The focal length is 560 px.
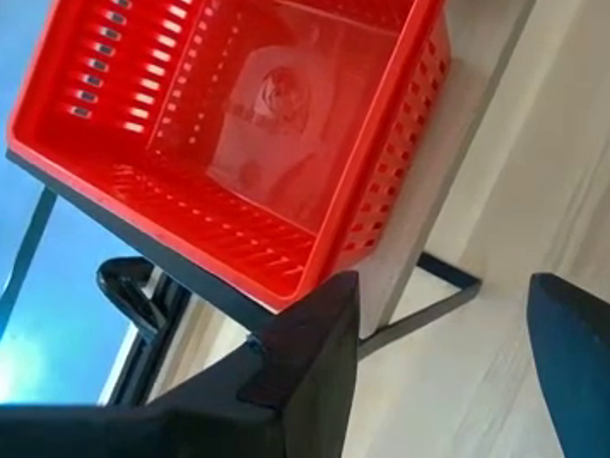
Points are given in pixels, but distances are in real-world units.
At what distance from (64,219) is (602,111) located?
1.838 metres

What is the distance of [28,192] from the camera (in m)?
1.998

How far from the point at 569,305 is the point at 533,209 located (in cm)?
26.6

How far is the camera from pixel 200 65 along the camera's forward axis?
0.872 ft

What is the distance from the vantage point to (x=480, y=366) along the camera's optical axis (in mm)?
342

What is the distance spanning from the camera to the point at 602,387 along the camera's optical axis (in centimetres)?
7.1

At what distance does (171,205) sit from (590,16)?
10.75 inches

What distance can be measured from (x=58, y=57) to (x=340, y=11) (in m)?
0.113

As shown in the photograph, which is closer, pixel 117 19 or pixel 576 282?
pixel 117 19

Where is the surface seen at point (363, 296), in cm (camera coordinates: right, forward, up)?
(2.4, 22.4, -2.7)

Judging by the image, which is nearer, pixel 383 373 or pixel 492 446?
pixel 492 446

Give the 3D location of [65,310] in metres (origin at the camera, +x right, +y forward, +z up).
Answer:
(-0.720, 1.864, -0.247)

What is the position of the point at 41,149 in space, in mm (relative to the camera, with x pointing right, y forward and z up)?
(-101, 235, 32)

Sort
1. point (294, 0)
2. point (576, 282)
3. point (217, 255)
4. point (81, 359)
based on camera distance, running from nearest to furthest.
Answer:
point (217, 255) → point (294, 0) → point (576, 282) → point (81, 359)

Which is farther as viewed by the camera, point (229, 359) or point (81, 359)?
point (81, 359)

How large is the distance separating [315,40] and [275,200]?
0.070 meters

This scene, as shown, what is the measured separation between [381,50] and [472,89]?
0.039 m

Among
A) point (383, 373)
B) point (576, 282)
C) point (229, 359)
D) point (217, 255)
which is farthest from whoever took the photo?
point (383, 373)

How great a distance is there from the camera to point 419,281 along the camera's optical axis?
14.41 inches

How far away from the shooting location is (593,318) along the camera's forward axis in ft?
0.252

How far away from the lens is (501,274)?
0.337 metres

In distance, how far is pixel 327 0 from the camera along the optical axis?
8.55 inches

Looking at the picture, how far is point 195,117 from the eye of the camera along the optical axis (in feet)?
0.871
